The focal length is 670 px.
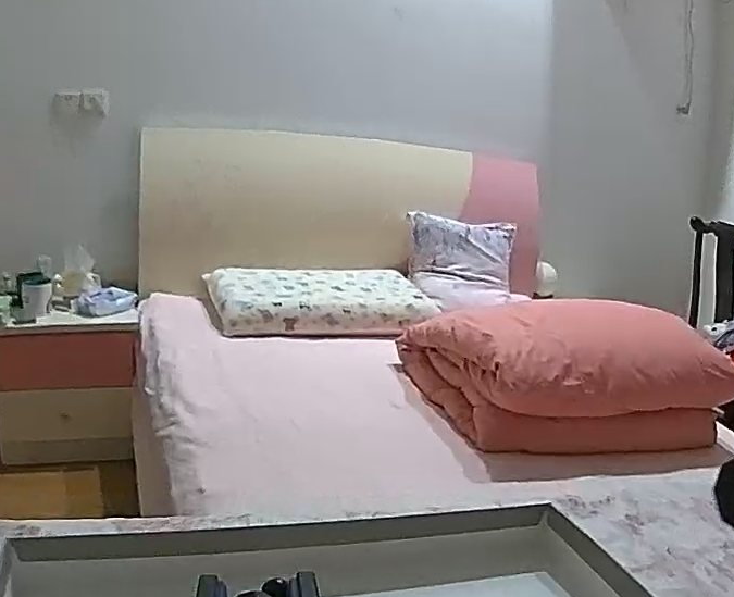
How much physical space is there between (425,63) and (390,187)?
1.684 feet

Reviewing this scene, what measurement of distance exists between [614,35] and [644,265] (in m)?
1.055

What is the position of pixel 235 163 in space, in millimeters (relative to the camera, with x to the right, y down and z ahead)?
(-421, -456, 2179)

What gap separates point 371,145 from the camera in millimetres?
2338

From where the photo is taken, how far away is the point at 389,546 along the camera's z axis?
36.5 cm

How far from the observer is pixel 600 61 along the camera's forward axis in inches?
106.04

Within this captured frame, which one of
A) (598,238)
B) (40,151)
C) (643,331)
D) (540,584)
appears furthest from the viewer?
(598,238)

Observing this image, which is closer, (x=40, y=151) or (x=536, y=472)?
(x=536, y=472)

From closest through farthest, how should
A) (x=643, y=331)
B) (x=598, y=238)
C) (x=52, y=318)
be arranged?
(x=643, y=331) → (x=52, y=318) → (x=598, y=238)

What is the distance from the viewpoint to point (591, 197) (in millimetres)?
2790

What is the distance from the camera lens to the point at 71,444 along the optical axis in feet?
6.150

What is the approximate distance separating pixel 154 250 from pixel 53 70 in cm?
71.3

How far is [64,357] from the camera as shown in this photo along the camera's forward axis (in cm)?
182.4

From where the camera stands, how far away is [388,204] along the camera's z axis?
7.812 feet

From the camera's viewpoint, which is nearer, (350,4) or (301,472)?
(301,472)

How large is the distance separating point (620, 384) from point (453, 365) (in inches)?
14.55

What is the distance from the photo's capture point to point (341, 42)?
90.25 inches

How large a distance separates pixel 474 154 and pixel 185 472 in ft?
5.834

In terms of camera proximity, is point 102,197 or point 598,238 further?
point 598,238

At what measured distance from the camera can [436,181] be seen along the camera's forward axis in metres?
2.439

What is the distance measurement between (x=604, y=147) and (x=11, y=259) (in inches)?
94.04

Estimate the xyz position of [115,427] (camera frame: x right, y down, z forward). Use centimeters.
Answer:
(-76.0, 38.2, 190.9)

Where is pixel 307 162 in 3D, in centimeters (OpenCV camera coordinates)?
(-19.2, -46.6, 226.2)
